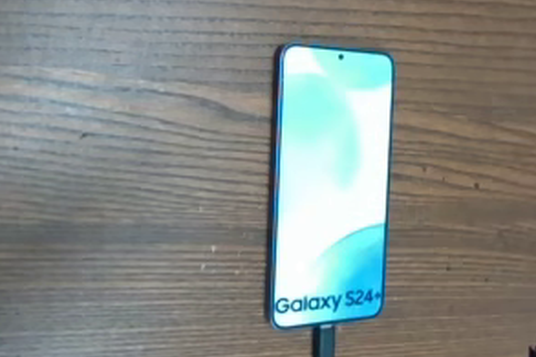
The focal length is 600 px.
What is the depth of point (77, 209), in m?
0.29
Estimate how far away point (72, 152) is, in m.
0.28
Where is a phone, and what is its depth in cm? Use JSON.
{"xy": [337, 81], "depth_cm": 33.6}
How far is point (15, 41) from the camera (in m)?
0.27
